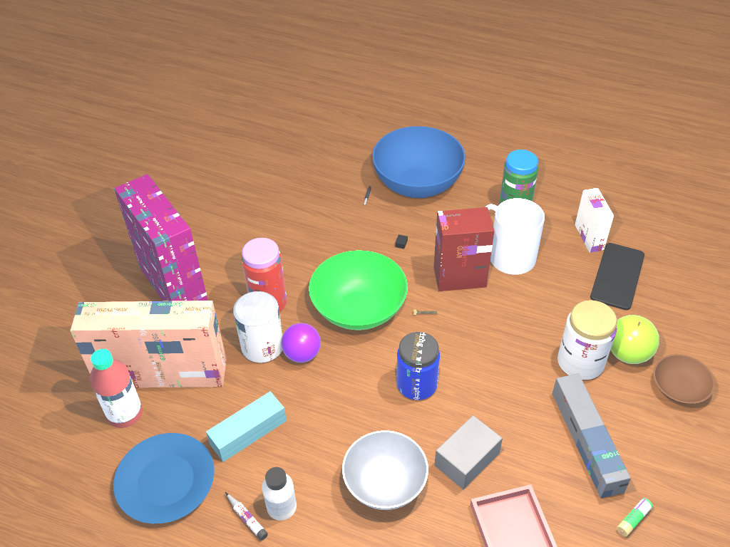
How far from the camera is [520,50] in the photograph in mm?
2045

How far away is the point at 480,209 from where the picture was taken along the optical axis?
1.47m

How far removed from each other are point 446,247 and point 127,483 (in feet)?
2.12

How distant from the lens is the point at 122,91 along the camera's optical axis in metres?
1.97

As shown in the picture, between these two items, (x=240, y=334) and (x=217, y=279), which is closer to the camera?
(x=240, y=334)

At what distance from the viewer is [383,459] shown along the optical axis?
51.50 inches

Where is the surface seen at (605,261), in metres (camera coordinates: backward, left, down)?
(-1.572, -0.449, -0.022)

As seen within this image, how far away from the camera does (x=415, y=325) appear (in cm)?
149.0

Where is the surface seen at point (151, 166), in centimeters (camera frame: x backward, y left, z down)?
(-178.8, 45.4, -22.8)

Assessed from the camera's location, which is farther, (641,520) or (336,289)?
(336,289)

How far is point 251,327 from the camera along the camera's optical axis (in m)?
1.36

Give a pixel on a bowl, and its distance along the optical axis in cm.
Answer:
(684, 379), 140.0 cm

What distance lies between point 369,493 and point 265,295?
1.203ft

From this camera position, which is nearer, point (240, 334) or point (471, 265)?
point (240, 334)

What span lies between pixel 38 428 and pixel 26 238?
452 millimetres

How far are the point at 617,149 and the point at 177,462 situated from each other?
111.0 centimetres

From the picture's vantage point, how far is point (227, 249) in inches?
63.86

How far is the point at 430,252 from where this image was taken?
1607mm
